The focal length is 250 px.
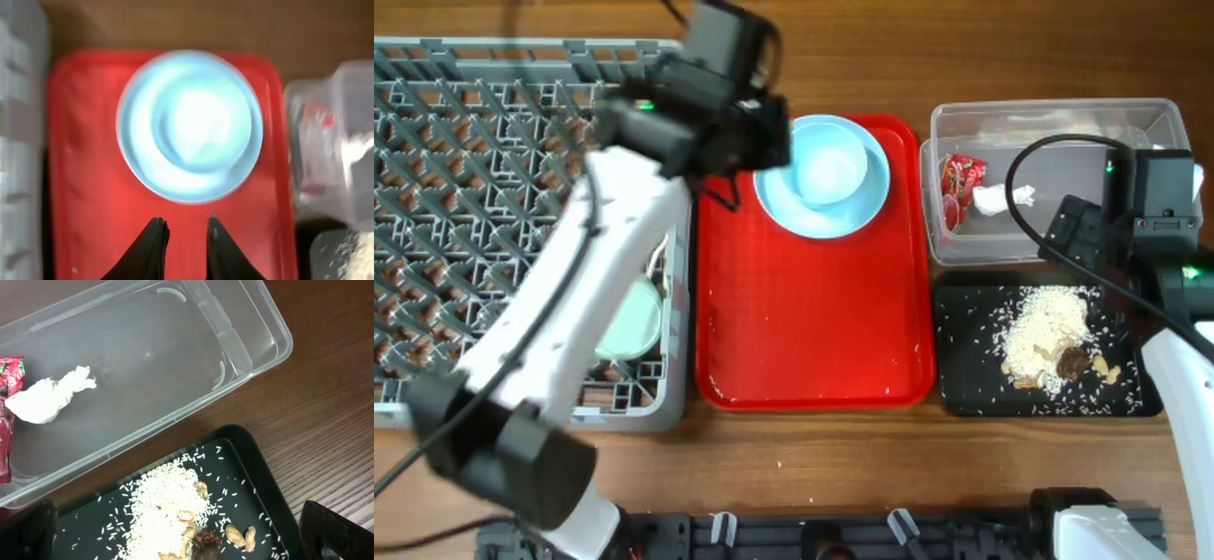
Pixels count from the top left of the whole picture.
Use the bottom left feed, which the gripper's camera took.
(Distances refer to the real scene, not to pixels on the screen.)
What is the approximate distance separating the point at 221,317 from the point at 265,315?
0.309 ft

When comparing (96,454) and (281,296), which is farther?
(281,296)

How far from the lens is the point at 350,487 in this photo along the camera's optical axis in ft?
1.02

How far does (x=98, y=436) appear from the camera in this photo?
280 mm

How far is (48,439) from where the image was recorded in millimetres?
272

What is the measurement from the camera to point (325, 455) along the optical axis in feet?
1.03

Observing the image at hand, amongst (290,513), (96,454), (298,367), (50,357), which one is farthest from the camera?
(298,367)

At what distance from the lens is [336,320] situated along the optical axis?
1.152 ft

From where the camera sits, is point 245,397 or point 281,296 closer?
point 245,397

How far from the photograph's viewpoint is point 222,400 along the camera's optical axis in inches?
12.15

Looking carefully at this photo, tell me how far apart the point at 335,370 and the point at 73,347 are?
33.2 centimetres

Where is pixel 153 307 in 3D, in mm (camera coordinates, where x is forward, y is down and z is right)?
(314, -141, -42)

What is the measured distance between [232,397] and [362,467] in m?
0.18

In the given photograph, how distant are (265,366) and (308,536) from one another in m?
0.15

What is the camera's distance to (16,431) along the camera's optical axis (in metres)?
0.27

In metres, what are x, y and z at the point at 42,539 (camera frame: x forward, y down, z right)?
(0.084, 0.041, -0.049)

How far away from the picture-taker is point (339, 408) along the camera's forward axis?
0.33 meters
